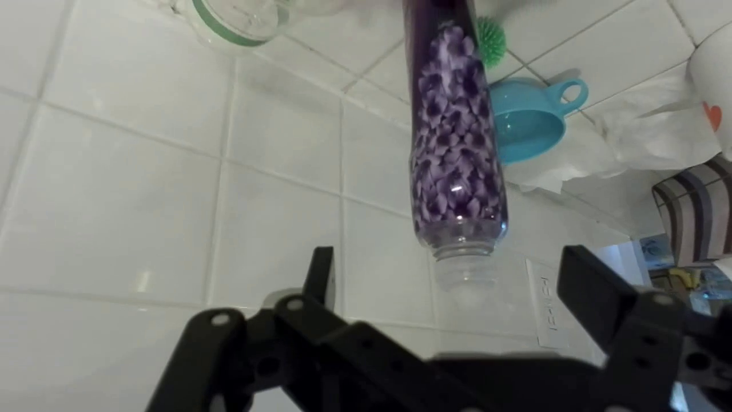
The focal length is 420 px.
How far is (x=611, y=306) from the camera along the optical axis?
12.7cm

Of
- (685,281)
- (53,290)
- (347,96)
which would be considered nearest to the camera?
(53,290)

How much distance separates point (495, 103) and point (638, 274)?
64.0cm

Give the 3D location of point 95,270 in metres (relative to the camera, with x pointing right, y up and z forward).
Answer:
(-0.158, -0.035, 0.242)

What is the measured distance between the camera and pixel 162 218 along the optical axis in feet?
0.902

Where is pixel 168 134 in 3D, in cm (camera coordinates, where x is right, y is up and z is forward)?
(-14.1, 5.3, 29.5)

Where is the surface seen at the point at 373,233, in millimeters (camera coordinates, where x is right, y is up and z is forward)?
(4, -23, 394)

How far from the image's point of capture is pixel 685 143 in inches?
17.43

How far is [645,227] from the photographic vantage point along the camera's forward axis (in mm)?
787

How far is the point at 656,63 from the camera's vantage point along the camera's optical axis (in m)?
0.386

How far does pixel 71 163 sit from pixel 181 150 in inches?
2.60

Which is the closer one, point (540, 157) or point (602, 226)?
point (540, 157)

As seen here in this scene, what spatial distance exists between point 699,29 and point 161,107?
1.414 ft

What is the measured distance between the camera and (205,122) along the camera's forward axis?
12.40 inches

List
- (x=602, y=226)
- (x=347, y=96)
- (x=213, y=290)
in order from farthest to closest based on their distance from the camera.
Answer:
(x=602, y=226) → (x=347, y=96) → (x=213, y=290)

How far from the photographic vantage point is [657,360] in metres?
0.085

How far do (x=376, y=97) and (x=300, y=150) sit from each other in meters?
0.108

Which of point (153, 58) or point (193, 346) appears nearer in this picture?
point (193, 346)

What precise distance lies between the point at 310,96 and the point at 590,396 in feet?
1.173

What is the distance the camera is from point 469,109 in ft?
0.654

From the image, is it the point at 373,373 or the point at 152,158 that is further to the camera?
the point at 152,158

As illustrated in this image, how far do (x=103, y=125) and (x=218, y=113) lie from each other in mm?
79

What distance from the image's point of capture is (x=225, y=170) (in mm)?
315
